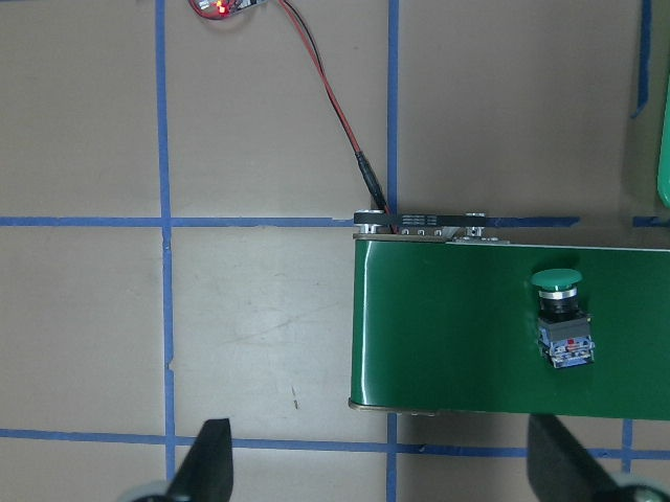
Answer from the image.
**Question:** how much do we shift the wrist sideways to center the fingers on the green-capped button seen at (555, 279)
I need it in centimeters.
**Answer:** 17.0 right

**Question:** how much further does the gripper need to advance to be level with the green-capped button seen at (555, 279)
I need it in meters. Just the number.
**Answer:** 0.256

